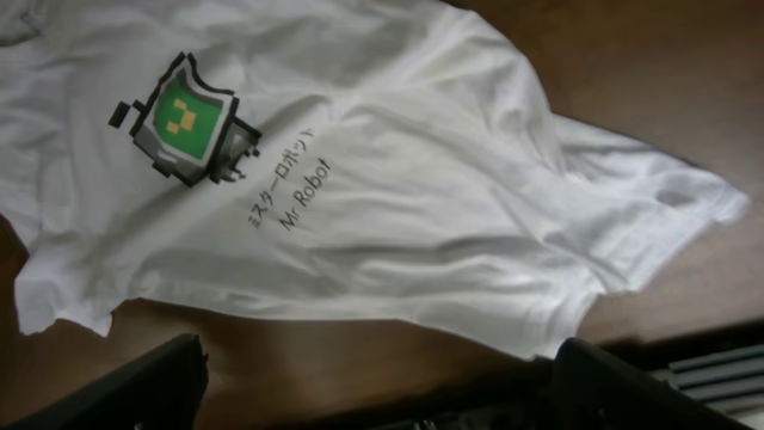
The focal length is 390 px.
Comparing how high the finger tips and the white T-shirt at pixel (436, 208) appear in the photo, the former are lower.
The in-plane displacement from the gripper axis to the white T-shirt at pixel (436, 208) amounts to 5 centimetres right and 7 centimetres down.
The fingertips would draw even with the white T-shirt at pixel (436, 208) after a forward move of 25 centimetres.
